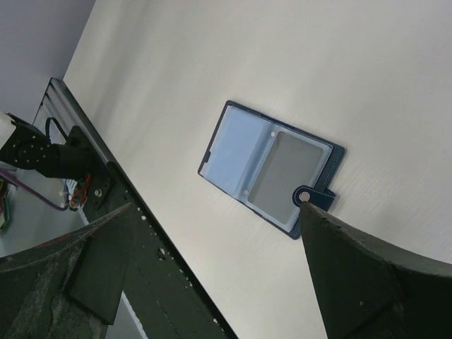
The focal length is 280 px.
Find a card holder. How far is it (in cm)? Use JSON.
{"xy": [259, 159], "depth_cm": 31.0}
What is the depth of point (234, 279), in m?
0.323
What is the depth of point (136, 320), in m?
0.413
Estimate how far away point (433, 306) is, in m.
0.057
